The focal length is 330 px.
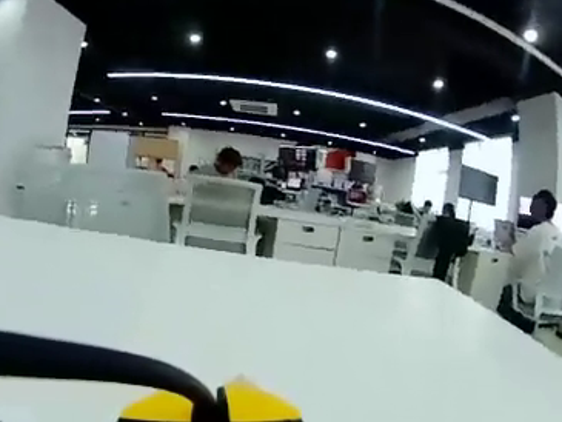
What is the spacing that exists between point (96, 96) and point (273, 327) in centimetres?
528.4

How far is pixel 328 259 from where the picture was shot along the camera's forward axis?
2.103 metres

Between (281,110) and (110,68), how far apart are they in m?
2.827

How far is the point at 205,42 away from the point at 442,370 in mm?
4500

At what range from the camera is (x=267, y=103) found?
15.782 feet

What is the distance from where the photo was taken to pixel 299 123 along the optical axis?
200.96 inches

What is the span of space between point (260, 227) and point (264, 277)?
167.2 centimetres

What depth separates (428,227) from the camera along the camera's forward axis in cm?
199.6

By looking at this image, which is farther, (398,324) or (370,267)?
(370,267)

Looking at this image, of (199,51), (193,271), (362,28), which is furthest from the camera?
(199,51)

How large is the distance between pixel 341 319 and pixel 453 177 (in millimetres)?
5956

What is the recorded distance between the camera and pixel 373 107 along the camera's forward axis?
16.796 feet

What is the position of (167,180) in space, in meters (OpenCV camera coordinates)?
(-0.360, -0.098, 0.992)

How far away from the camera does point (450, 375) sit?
29.8cm

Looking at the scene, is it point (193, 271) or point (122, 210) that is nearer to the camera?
point (193, 271)

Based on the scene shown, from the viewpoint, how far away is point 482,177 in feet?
10.652

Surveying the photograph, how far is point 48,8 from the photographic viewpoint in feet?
6.342

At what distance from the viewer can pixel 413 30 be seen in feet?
9.929

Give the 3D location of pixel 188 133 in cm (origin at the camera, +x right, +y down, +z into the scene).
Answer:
(-150.7, -132.0, 519.8)

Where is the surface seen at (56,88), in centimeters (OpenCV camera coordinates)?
(-206.0, -122.7, 240.0)

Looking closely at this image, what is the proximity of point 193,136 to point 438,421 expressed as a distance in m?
5.430

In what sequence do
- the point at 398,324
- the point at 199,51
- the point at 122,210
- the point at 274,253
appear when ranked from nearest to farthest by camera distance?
the point at 398,324
the point at 122,210
the point at 274,253
the point at 199,51

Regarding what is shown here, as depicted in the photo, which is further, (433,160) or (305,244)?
(433,160)
